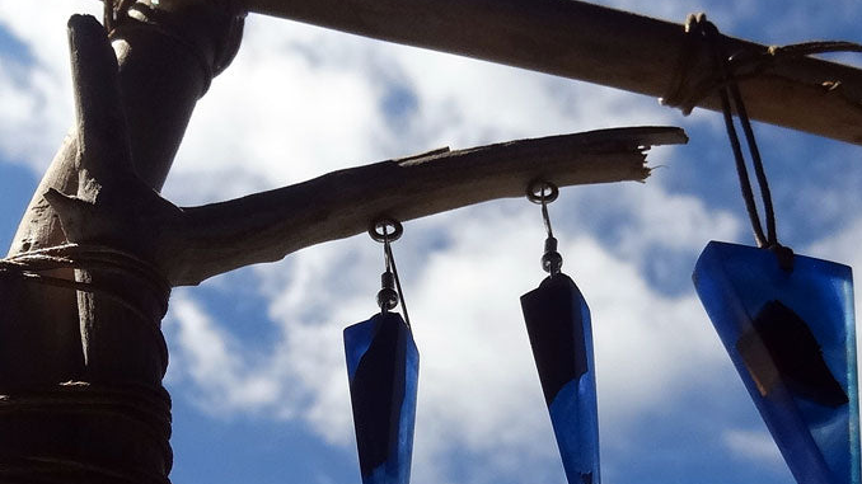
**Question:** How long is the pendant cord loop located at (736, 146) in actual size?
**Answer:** 0.044 m.

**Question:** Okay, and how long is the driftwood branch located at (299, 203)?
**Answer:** 0.091 m.

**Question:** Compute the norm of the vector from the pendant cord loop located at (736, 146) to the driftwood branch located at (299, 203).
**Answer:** 0.073 m.

